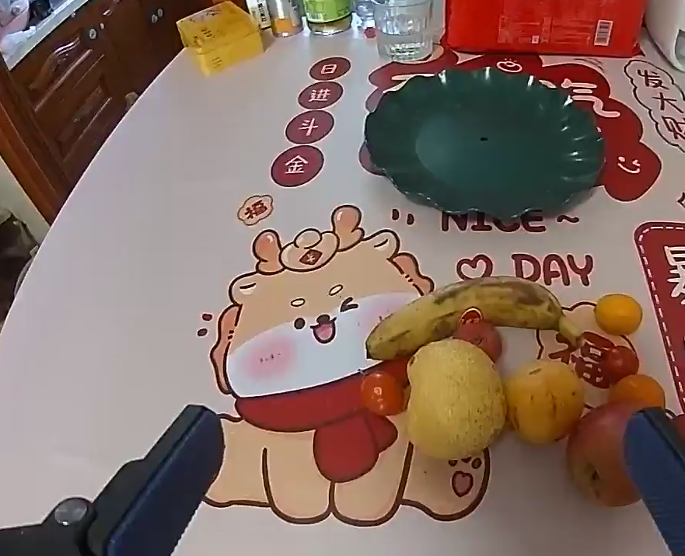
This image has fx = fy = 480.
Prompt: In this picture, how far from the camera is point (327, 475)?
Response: 29.8 centimetres.

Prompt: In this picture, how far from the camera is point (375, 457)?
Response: 30.0 centimetres.

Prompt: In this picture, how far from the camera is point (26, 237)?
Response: 132.1 centimetres.

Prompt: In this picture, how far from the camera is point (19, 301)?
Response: 44.4 centimetres.

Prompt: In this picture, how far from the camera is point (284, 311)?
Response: 37.9 centimetres.

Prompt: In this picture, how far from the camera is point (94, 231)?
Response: 48.3 centimetres.

